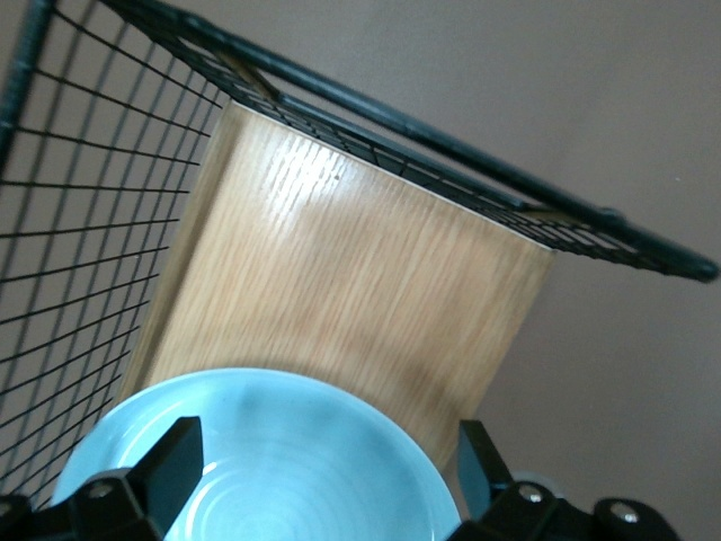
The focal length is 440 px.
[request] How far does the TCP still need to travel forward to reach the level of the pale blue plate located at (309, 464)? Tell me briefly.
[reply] 0.9 inches.
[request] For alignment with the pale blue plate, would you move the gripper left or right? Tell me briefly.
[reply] Left for the pale blue plate.
